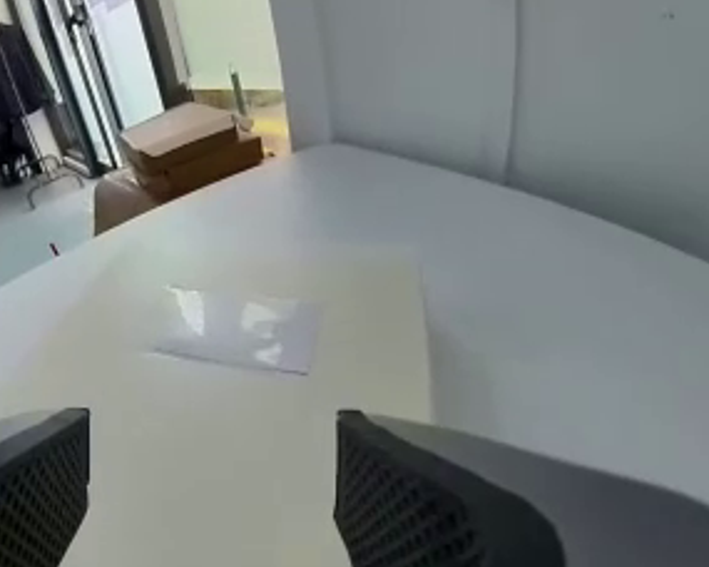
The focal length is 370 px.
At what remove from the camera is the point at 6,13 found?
5.939ft

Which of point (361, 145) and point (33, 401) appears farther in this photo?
point (361, 145)

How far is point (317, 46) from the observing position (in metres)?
0.525

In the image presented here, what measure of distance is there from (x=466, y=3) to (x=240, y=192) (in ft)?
1.236

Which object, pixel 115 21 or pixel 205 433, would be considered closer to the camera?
pixel 205 433

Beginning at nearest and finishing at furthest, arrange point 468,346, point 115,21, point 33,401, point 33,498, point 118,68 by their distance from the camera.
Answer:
point 33,498
point 33,401
point 468,346
point 115,21
point 118,68

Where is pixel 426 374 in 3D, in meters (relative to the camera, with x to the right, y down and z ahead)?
(0.036, 0.044, 0.195)

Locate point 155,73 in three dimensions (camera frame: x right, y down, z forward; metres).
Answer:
(-0.743, -0.852, 1.204)

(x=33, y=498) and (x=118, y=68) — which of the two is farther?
(x=118, y=68)

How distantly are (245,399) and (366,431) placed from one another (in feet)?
0.353

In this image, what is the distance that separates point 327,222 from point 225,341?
24.3 cm

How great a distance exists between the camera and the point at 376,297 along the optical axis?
23.6 centimetres

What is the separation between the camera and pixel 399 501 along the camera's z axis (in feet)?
0.247

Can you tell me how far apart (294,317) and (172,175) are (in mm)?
481

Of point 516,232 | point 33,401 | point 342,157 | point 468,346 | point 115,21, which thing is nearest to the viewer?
point 33,401

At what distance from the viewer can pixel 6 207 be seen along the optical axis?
215.0 centimetres

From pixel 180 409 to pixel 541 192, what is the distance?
48.6 cm

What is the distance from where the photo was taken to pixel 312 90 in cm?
57.7

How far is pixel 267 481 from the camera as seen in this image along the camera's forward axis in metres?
0.150

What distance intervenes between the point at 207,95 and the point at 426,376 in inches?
56.80

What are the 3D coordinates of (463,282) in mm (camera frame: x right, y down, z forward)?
(94, 0, 342)

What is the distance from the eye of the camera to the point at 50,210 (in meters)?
2.077

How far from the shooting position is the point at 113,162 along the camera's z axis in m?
2.063
